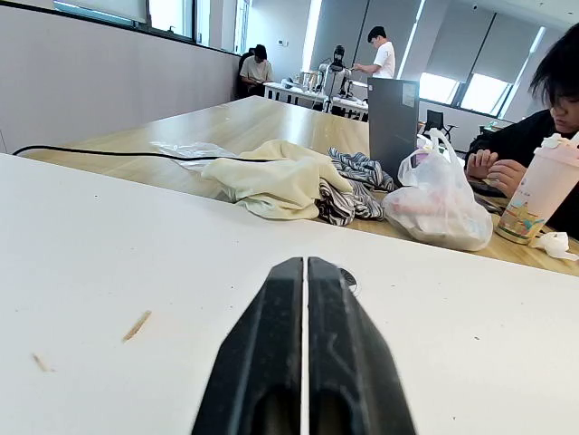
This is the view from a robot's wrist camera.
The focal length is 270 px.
How far from the camera would you say the spot at pixel x=208, y=340 is? (Unit: cm) Format: JSON
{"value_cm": 20.2}
How far from the camera would you say the spot at pixel x=135, y=304 is? (Unit: cm) Format: JSON
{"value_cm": 21.5}
How far from the camera would you say the spot at pixel x=428, y=384 is? (Unit: cm) Format: JSON
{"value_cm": 21.0}
